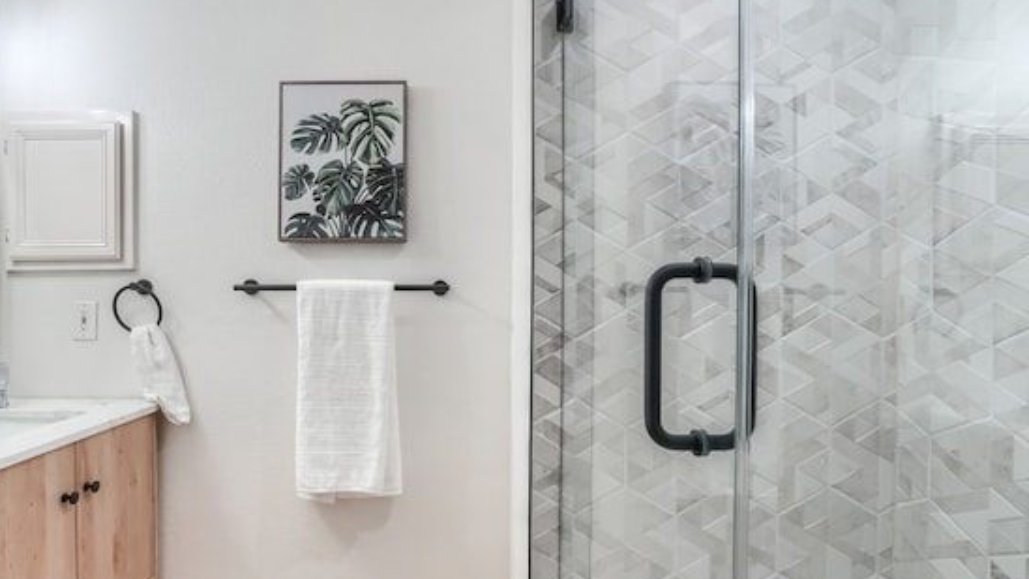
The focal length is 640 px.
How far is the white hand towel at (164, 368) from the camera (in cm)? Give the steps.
Edges: (145, 324), (173, 424)
Actual size: about 30.8 cm
Size in the image = sqrt((173 - 145)^2 + (424 - 324)^2) = 104 px
Depth = focal length * actual size / size in the image = 640 * 30.8 / 104 = 189.5 cm
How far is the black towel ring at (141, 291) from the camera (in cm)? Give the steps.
Edges: (130, 281), (130, 330)
Actual size: about 14.8 cm
Size in the image = 330 - 281 = 49 px
Depth = focal length * actual size / size in the image = 640 * 14.8 / 49 = 193.3 cm
